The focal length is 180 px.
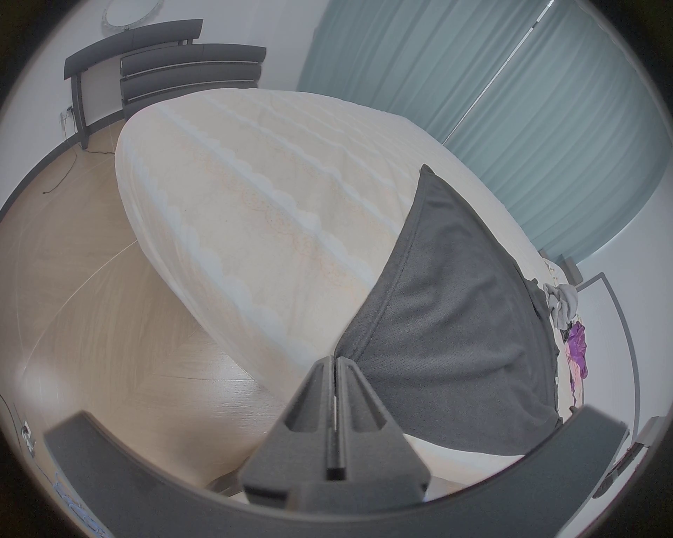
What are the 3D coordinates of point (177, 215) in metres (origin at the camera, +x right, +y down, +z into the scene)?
(-0.124, -0.042, 0.110)

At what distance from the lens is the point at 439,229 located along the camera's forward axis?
224mm

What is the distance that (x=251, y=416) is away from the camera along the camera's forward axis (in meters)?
0.350

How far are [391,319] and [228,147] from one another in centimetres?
22.6

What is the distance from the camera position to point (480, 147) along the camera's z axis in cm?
100.8

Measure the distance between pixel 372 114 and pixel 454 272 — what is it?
2.151 ft

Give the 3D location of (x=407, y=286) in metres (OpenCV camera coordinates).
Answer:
(0.063, 0.015, 0.153)

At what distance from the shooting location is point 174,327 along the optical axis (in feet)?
1.206

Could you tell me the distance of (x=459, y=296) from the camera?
0.178m

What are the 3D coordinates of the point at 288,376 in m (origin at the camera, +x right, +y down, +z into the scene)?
(-0.031, 0.070, 0.106)

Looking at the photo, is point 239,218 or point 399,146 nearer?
point 239,218

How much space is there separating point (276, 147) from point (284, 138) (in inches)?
1.29

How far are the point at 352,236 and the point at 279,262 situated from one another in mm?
66

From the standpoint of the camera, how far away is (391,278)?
146 mm

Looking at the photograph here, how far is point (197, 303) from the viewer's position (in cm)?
13.5

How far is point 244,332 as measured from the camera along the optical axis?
0.356 ft

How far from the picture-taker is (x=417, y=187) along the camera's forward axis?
0.264m

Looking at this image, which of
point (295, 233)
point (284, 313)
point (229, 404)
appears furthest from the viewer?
point (229, 404)

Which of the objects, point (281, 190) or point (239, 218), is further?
point (281, 190)

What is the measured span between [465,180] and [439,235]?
56.8 centimetres

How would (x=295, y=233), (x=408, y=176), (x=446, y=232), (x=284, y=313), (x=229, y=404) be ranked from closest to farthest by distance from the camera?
1. (x=284, y=313)
2. (x=295, y=233)
3. (x=446, y=232)
4. (x=408, y=176)
5. (x=229, y=404)

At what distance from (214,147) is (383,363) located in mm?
251

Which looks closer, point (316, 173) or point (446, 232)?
point (316, 173)
